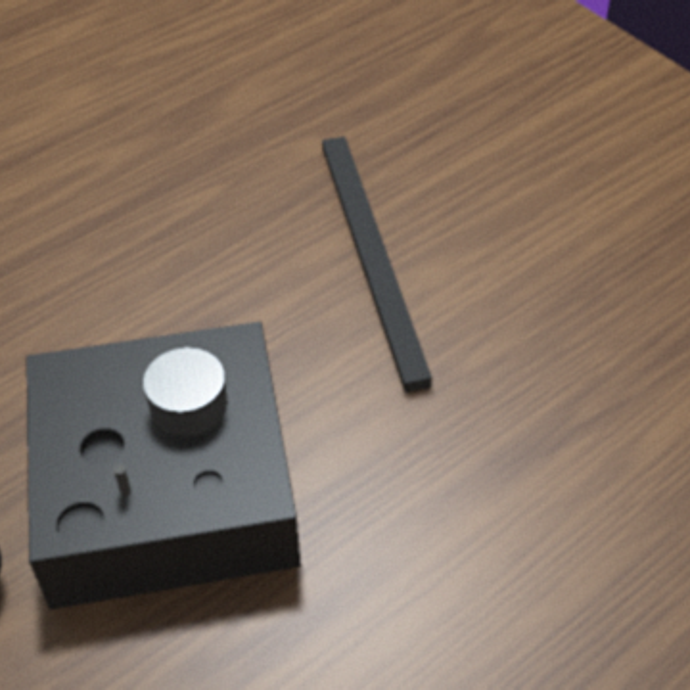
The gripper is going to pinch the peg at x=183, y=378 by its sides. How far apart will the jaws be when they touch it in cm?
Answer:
approximately 4 cm
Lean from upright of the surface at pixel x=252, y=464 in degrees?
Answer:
approximately 90°
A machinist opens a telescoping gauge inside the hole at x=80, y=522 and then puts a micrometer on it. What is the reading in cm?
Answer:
approximately 2 cm
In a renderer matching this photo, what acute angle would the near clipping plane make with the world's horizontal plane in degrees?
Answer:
approximately 40°
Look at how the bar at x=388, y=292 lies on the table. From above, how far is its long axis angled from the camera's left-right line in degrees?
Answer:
approximately 77°
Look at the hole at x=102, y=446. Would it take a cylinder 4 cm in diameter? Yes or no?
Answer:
no
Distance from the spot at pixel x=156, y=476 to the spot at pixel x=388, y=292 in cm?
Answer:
approximately 18 cm
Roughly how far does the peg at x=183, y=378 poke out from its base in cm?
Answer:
approximately 2 cm
